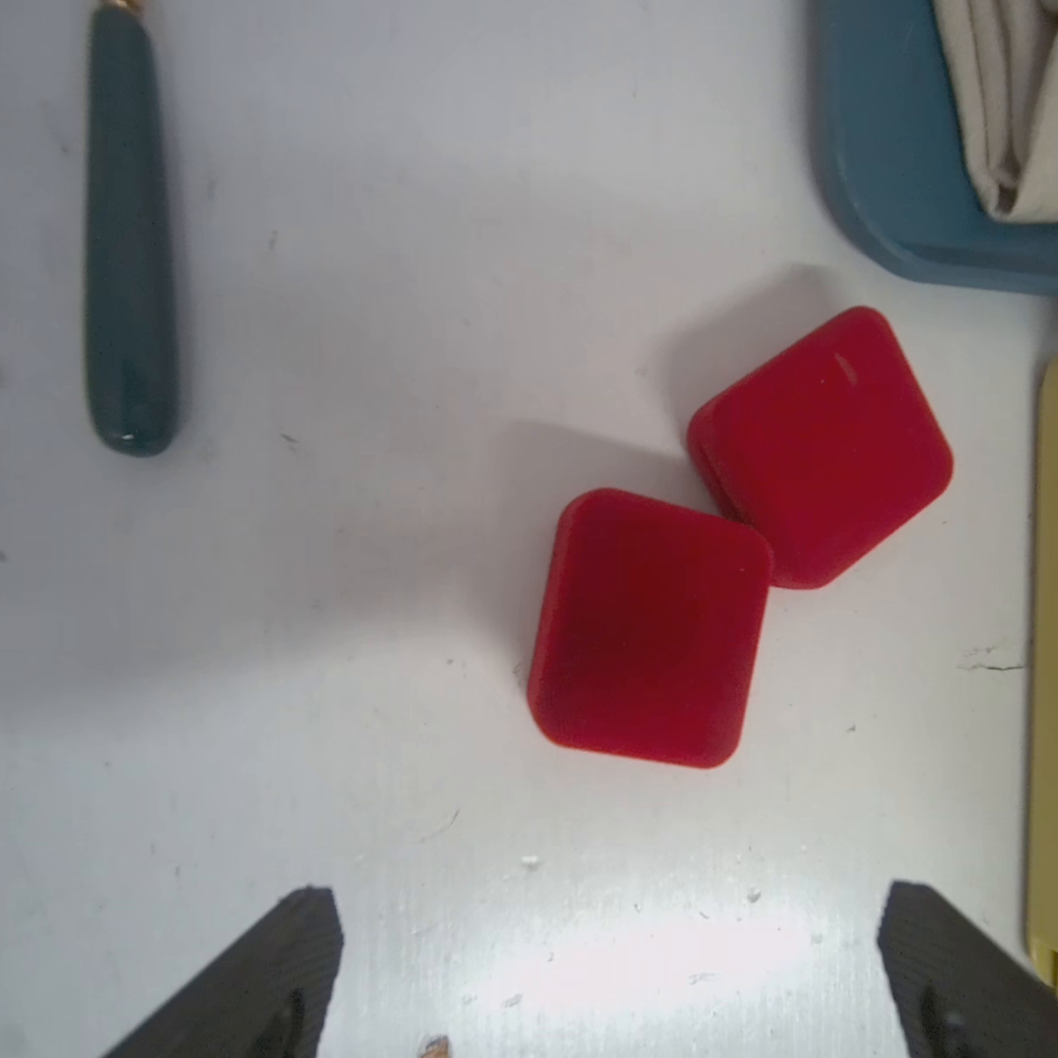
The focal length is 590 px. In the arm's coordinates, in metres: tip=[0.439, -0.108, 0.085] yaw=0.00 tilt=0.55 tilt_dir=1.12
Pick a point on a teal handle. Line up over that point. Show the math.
Teal handle: pixel (128, 236)
Going straight down, the gripper lands at: (512, 761)
Offset right in the image ≈ -0.087 m
Offset up in the image ≈ 0.120 m
Image right, in the arm's axes = (cos(yaw), sin(yaw)) = (cos(0.00), sin(0.00)) = (1.000, 0.000)
Image up, in the arm's axes = (-sin(yaw), cos(yaw)) = (0.000, 1.000)
Move = offset right × image right + offset up × image up = -0.087 × (1.000, 0.000) + 0.120 × (0.000, 1.000) = (-0.087, 0.120) m
New position = tip + move = (0.439, -0.108) + (-0.087, 0.120) = (0.352, 0.012) m
Length of the move = √((-0.087)² + 0.120²) = 0.148 m
Lined up before the move (within 0.02 m)? 0.148 ≥ 0.02, so no
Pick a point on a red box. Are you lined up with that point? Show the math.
Red box: pixel (822, 457)
Going straight down, the gripper lands at: (512, 761)
Offset right in the image ≈ 0.083 m
Offset up in the image ≈ 0.078 m
Image right, in the arm's axes = (cos(yaw), sin(yaw)) = (cos(0.00), sin(0.00)) = (1.000, 0.000)
Image up, in the arm's axes = (-sin(yaw), cos(yaw)) = (0.000, 1.000)
Move = offset right × image right + offset up × image up = 0.083 × (1.000, 0.000) + 0.078 × (0.000, 1.000) = (0.083, 0.078) m
New position = tip + move = (0.439, -0.108) + (0.083, 0.078) = (0.522, -0.030) m
Length of the move = √(0.083² + 0.078²) = 0.114 m
Lined up (within 0.02 m)? 0.114 ≥ 0.02, so no
